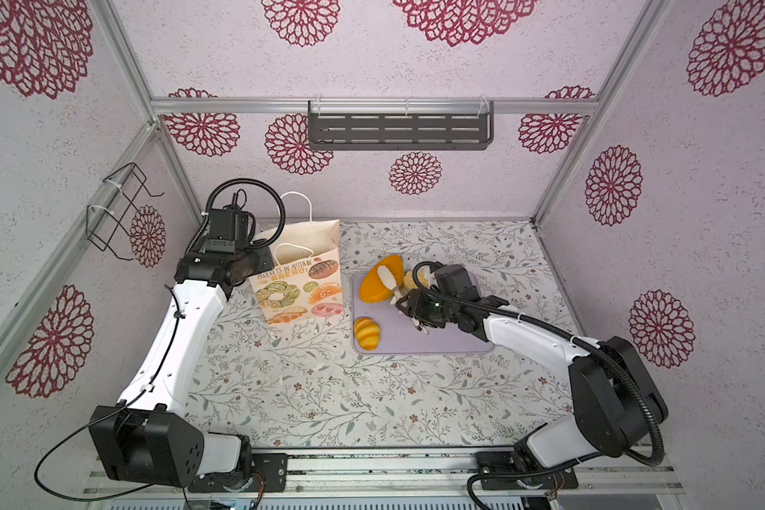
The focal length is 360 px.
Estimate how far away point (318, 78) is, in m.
0.911
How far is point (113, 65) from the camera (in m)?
0.837
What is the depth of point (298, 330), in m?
0.979
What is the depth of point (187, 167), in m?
1.105
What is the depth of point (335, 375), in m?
0.894
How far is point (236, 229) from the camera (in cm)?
60.2
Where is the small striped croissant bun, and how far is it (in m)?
(367, 330), 0.929 m
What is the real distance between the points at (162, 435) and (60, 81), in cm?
69.4
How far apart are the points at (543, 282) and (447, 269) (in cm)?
52.9
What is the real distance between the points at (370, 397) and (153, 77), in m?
0.964
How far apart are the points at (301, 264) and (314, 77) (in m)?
0.486
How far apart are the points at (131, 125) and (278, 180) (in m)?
0.414
